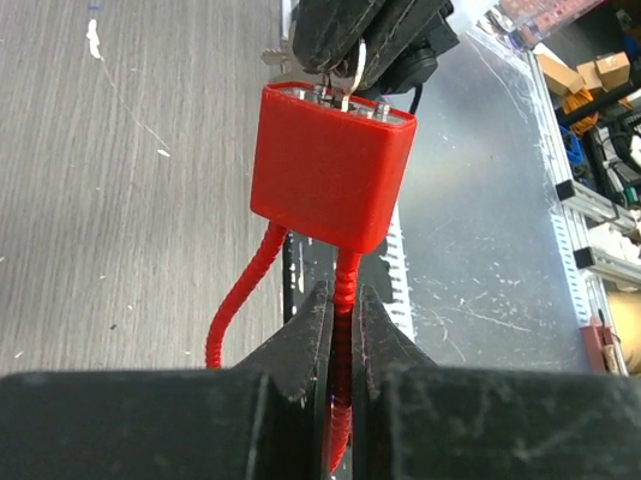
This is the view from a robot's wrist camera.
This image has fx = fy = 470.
Depth estimate for the spot at pixel 604,137, please. Report lengths in inches. Digits only.

137.4

Tell me which of the spot at pixel 567,339 and the spot at pixel 305,241 sits nearer to the lens.

spot at pixel 305,241

Is the spot at pixel 198,88 less than 6 inches from the camera?

no

Tell me how far into the scene the spot at pixel 23,45 sits, measured from the camera. Report lengths in inches. Digits only.

11.8

Which is the more faraway one, the spot at pixel 583,171 or the spot at pixel 89,310?

spot at pixel 583,171

Distance from the spot at pixel 89,310 to the spot at pixel 305,241? Report lengths in inches. Digits only.

6.6

